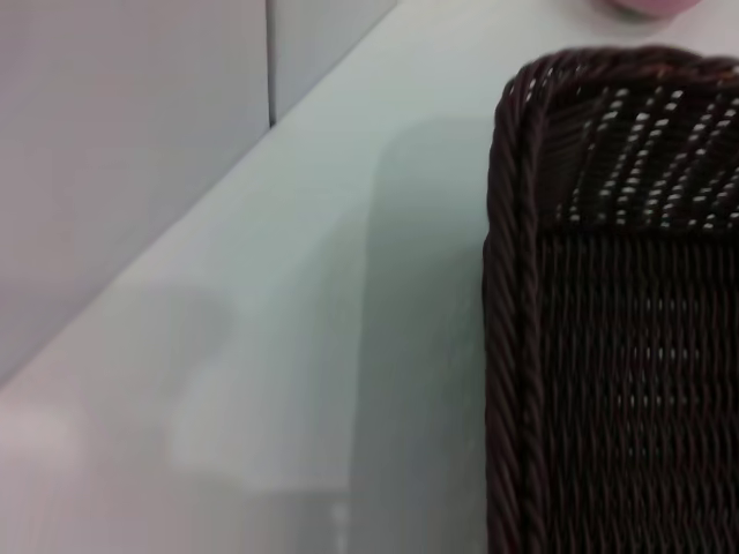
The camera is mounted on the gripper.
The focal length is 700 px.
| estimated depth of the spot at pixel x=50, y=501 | 28.0 cm |
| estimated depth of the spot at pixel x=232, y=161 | 34.2 cm |
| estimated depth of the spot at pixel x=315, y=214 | 34.5 cm |
